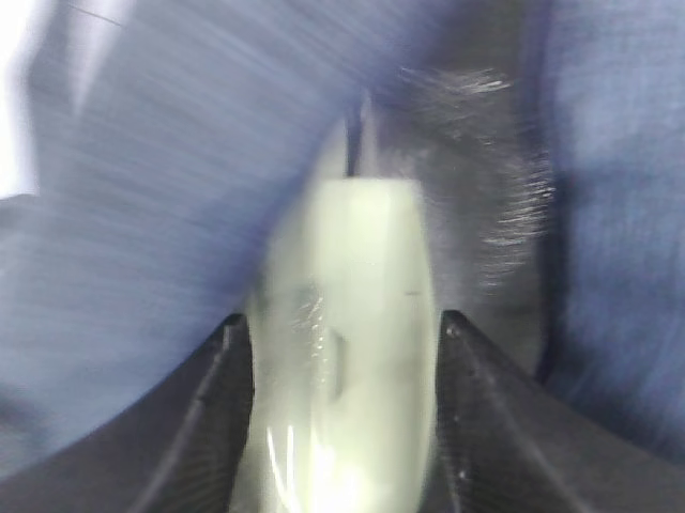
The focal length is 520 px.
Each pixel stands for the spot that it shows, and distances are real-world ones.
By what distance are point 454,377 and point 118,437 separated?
56 mm

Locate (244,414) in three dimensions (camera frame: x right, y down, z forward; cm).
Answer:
(-1.9, 3.4, 10.1)

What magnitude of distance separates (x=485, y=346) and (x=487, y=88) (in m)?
0.070

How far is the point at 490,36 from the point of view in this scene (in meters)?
0.132

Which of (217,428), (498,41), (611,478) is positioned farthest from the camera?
(498,41)

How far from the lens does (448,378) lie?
9.8cm

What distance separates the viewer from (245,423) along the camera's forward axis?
10.3 cm

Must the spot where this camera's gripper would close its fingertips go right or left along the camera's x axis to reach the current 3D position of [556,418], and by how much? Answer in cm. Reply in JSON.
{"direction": "right", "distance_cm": 3.2}

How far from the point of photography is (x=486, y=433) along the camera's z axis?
73mm

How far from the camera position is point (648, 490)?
0.191 feet

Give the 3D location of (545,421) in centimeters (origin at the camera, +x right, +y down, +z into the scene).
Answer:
(2.9, 2.7, 7.6)

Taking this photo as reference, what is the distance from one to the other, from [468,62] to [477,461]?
9.6 cm

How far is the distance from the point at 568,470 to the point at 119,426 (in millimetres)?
59

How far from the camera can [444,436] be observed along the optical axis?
0.331ft

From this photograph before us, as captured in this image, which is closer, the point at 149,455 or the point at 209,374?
the point at 149,455

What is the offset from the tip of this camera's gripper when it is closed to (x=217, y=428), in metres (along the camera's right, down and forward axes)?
(-0.018, 0.004, -0.039)

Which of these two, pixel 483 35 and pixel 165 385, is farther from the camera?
pixel 483 35

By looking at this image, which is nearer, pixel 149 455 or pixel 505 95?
pixel 149 455

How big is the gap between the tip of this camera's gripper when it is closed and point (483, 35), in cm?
8.5

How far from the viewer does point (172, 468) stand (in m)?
0.065

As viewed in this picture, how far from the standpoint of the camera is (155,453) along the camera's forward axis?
6.8 centimetres

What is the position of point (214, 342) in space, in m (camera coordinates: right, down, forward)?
(-0.025, 0.020, 0.100)

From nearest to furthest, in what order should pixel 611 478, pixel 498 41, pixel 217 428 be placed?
pixel 611 478
pixel 217 428
pixel 498 41

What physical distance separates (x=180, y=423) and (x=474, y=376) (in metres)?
0.048

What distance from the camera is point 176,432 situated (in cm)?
7.3
